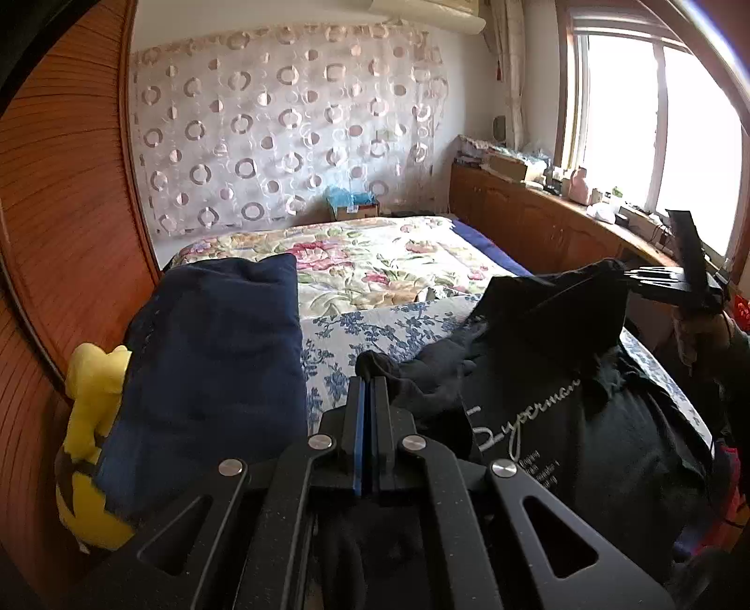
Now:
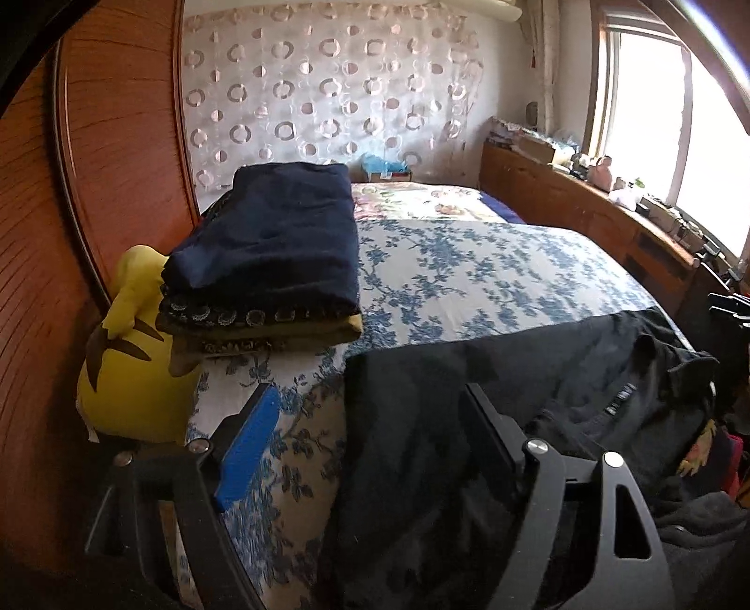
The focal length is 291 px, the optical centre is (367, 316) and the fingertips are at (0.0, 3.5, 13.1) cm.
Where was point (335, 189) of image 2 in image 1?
[274, 318]
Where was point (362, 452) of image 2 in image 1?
out of view
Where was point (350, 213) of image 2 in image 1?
[294, 356]
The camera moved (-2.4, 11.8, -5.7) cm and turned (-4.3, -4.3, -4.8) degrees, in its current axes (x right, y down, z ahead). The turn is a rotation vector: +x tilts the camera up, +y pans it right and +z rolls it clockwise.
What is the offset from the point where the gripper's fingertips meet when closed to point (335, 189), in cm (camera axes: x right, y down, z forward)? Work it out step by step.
Same point in image 1: (274, 318)
Lens distortion: too large to triangulate
Depth ≈ 30.3 cm
Right of the camera ≈ -3.6 cm
Down from the camera ≈ -14.2 cm
Offset = (right, down, depth) − fingertips = (-3.6, -14.2, 30.3) − (0.0, 3.5, 13.1) = (-3.6, -17.7, 17.2) cm
If I closed now, would that point be between the fingertips? no
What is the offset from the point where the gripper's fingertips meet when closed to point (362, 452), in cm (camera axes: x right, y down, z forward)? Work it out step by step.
Same point in image 1: out of view, so can't triangulate
Depth ≈ 15.7 cm
Right of the camera ≈ -0.3 cm
Down from the camera ≈ 7.9 cm
Offset = (right, down, depth) − fingertips = (-0.3, 7.9, 15.7) − (0.0, 3.5, 13.1) = (-0.3, 4.4, 2.6) cm
If I closed now, would that point be between the fingertips? no
